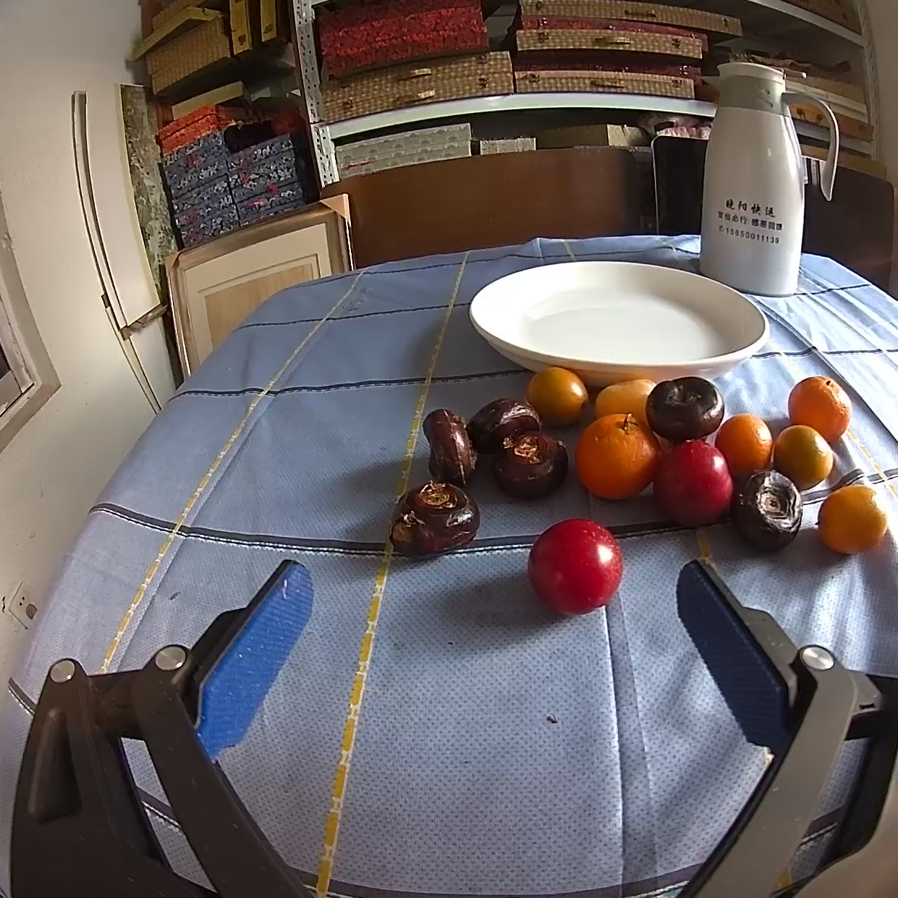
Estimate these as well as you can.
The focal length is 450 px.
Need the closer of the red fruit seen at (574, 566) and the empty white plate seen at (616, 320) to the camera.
The red fruit

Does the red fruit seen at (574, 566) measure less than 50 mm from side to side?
Yep

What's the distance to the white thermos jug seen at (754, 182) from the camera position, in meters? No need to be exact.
About 0.39 m

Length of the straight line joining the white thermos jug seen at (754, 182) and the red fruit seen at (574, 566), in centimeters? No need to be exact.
About 49 cm

